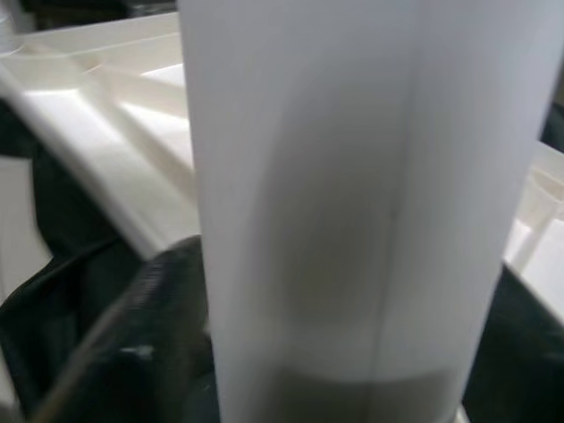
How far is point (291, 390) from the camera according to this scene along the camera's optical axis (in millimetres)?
60

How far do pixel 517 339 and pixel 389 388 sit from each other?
0.023 m

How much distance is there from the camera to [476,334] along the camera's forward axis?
0.202 feet

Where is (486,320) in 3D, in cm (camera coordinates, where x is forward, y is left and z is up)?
(6.2, -3.5, -1.9)

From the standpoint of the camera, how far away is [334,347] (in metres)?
0.056

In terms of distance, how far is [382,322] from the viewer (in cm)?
5.5

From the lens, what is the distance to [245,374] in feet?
0.205

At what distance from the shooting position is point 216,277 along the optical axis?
62mm

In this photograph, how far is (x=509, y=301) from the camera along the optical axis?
0.205 ft

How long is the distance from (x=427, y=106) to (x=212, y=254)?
40mm

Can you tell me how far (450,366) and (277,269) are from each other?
0.109ft

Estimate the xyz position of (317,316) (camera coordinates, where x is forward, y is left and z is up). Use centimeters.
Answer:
(5.5, -0.5, -1.6)

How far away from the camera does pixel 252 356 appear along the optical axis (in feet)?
0.200

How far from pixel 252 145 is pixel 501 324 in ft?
0.168

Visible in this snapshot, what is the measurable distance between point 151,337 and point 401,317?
0.039 m

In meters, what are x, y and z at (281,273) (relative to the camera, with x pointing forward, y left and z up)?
(0.055, 0.000, -0.009)

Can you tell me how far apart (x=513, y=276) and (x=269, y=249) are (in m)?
0.046

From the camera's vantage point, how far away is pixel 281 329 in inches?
2.25
